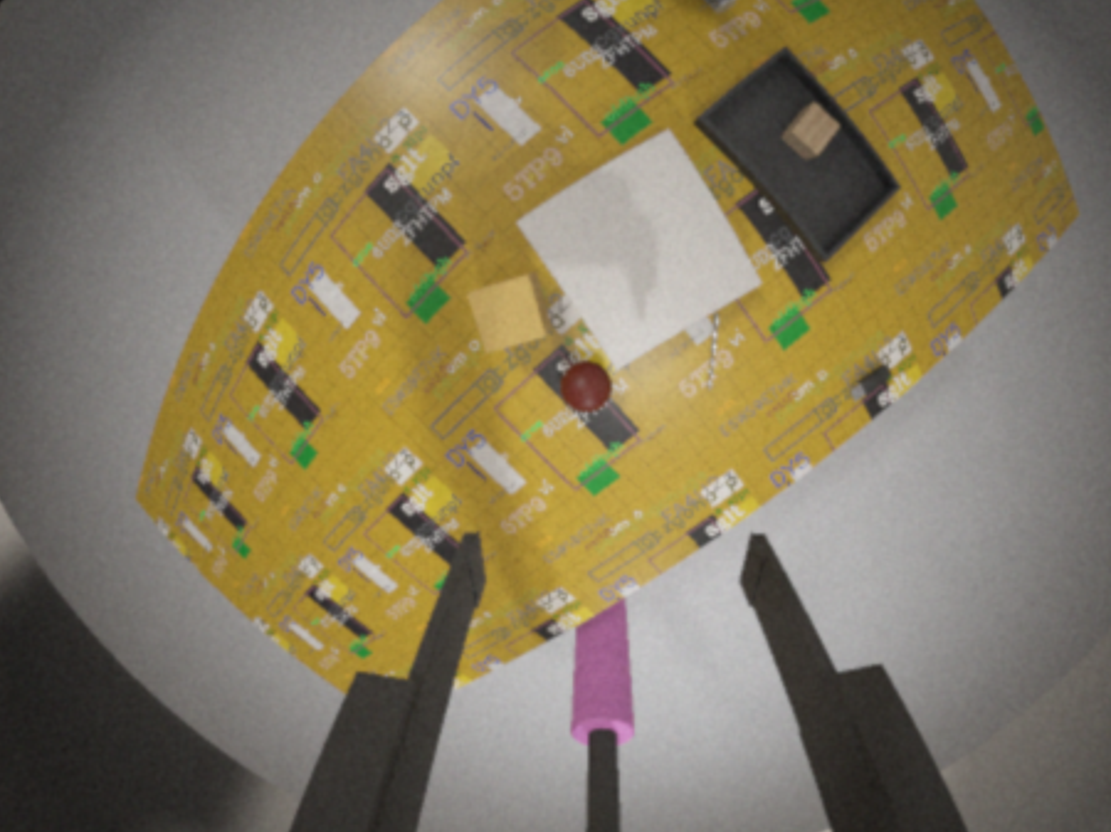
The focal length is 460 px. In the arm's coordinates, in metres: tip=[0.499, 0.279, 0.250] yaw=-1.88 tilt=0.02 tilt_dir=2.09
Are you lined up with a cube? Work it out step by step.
Cube: pixel (509, 312)
Going straight down, the gripper lands at: (605, 383)
Gap right in the image ≈ -0.066 m
Gap up in the image ≈ 0.053 m
Image right, in the arm's axes = (cos(yaw), sin(yaw)) = (cos(-1.88), sin(-1.88)) = (-0.304, -0.953)
Image up, in the arm's axes = (-sin(yaw), cos(yaw)) = (0.953, -0.304)
Move = gap right * image right + gap up * image up = -0.066 * (-0.304, -0.953) + 0.053 * (0.953, -0.304) = (0.071, 0.047) m
Target = tip + move = (0.499, 0.279) + (0.071, 0.047) = (0.570, 0.326) m
Length of the move = sqrt(0.071^2 + 0.047^2) = 0.085 m
Lined up (within 0.02 m)? 0.085 >= 0.02, so no
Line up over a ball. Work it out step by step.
Ball: pixel (586, 386)
Going straight down, the gripper lands at: (605, 383)
Gap right in the image ≈ -0.014 m
Gap up in the image ≈ -0.001 m
Image right, in the arm's axes = (cos(yaw), sin(yaw)) = (cos(-1.88), sin(-1.88)) = (-0.304, -0.953)
Image up, in the arm's axes = (-sin(yaw), cos(yaw)) = (0.953, -0.304)
Move = gap right * image right + gap up * image up = -0.014 * (-0.304, -0.953) + (-0.001) * (0.953, -0.304) = (0.003, 0.014) m
Target = tip + move = (0.499, 0.279) + (0.003, 0.014) = (0.502, 0.293) m
Length of the move = sqrt(0.003^2 + 0.014^2) = 0.014 m
Lined up to begin with (within 0.02 m)? 0.014 < 0.02, so yes
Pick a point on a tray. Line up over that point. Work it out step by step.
Tray: pixel (808, 183)
Going straight down, the gripper lands at: (605, 383)
Gap right in the image ≈ 0.157 m
Gap up in the image ≈ 0.165 m
Image right, in the arm's axes = (cos(yaw), sin(yaw)) = (cos(-1.88), sin(-1.88)) = (-0.304, -0.953)
Image up, in the arm's axes = (-sin(yaw), cos(yaw)) = (0.953, -0.304)
Move = gap right * image right + gap up * image up = 0.157 * (-0.304, -0.953) + 0.165 * (0.953, -0.304) = (0.110, -0.200) m
Target = tip + move = (0.499, 0.279) + (0.110, -0.200) = (0.609, 0.079) m
Length of the move = sqrt(0.110^2 + (-0.200)^2) = 0.228 m
Lined up to begin with (within 0.02 m)? 0.228 >= 0.02, so no
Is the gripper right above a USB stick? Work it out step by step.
USB stick: pixel (870, 381)
Going straight down, the gripper lands at: (605, 383)
Gap right in the image ≈ 0.237 m
Gap up in the image ≈ 0.005 m
Image right, in the arm's axes = (cos(yaw), sin(yaw)) = (cos(-1.88), sin(-1.88)) = (-0.304, -0.953)
Image up, in the arm's axes = (-sin(yaw), cos(yaw)) = (0.953, -0.304)
Move = gap right * image right + gap up * image up = 0.237 * (-0.304, -0.953) + 0.005 * (0.953, -0.304) = (-0.067, -0.227) m
Target = tip + move = (0.499, 0.279) + (-0.067, -0.227) = (0.432, 0.052) m
Length of the move = sqrt((-0.067)^2 + (-0.227)^2) = 0.237 m
Lined up (within 0.02 m)? 0.237 >= 0.02, so no
